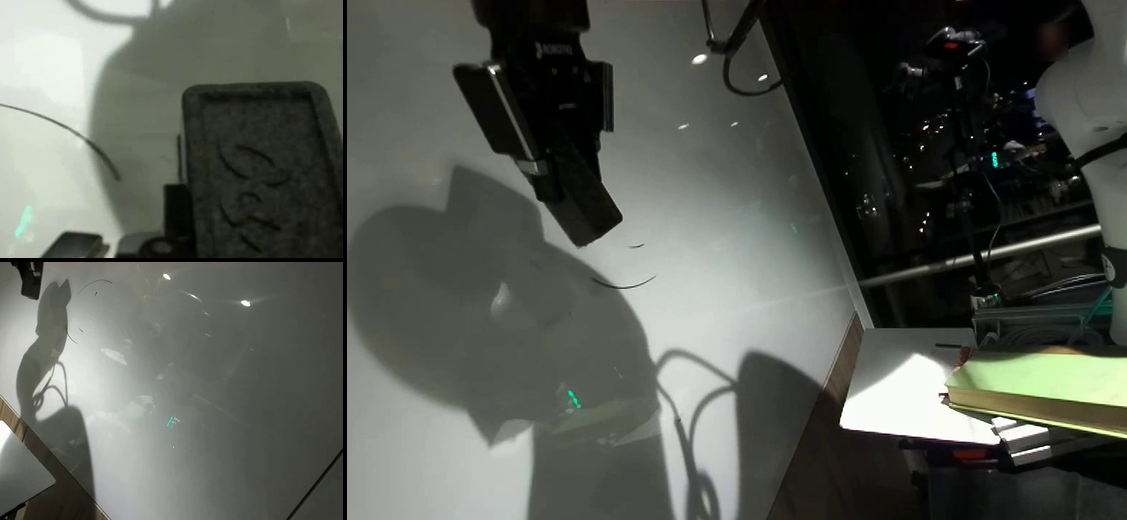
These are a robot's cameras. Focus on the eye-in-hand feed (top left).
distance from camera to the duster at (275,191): 15.5 cm
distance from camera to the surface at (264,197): 15.4 cm
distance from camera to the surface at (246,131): 17.1 cm
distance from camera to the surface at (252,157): 16.4 cm
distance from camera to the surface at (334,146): 16.5 cm
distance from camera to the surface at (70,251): 11.7 cm
